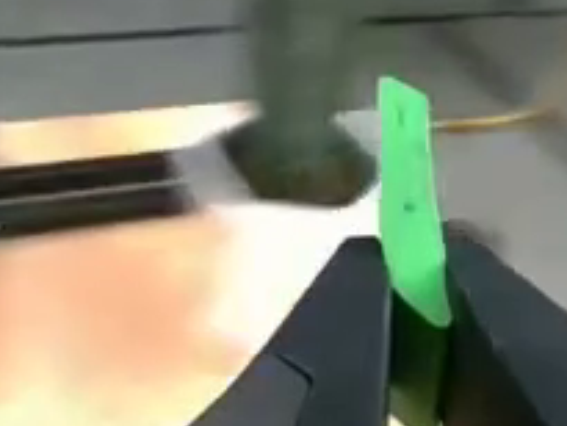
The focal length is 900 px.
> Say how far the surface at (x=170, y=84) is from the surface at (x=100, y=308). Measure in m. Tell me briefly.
Between the surface at (x=170, y=84) and the surface at (x=100, y=308), the distance is 2.19m.
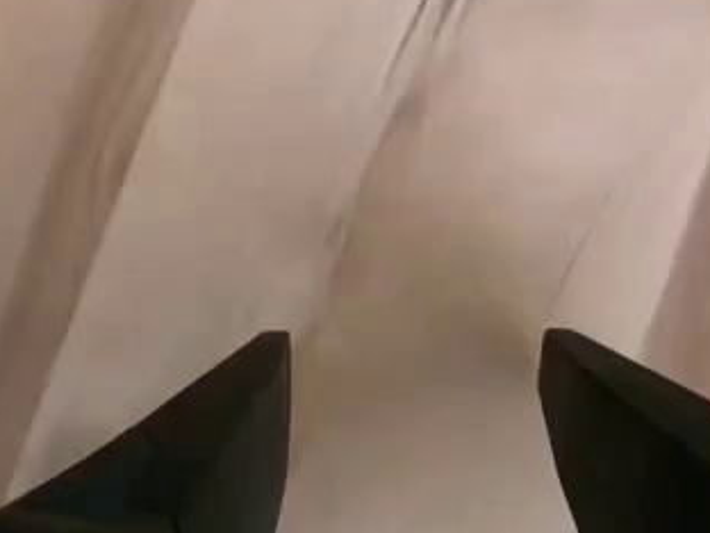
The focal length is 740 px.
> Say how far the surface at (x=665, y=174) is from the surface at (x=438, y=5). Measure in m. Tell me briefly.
Between the surface at (x=665, y=174) and the surface at (x=438, y=5), the distance is 0.04m.
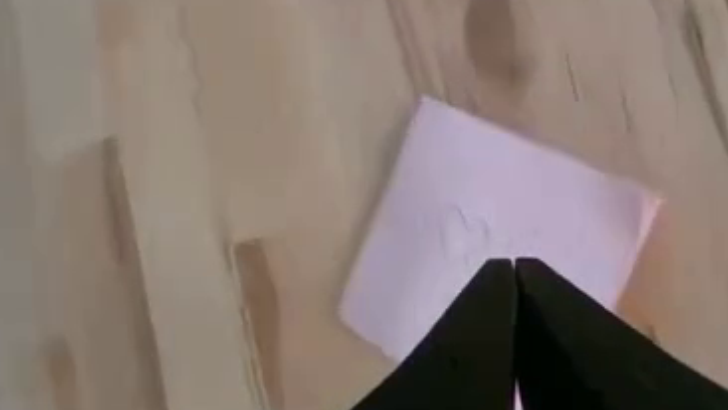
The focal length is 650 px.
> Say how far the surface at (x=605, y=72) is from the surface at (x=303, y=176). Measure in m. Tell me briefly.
Between the surface at (x=605, y=72) and the surface at (x=303, y=176), the distance is 0.10m.
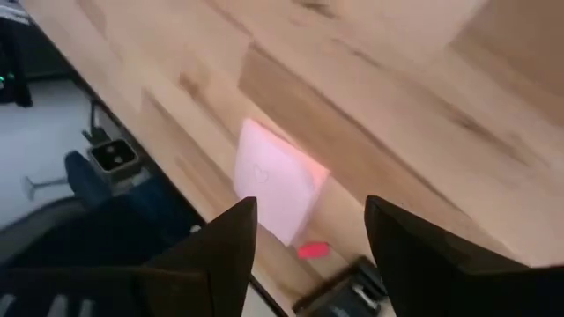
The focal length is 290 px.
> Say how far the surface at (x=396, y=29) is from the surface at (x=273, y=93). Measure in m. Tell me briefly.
Between the surface at (x=396, y=29) and the surface at (x=273, y=93), the distance is 0.09m.
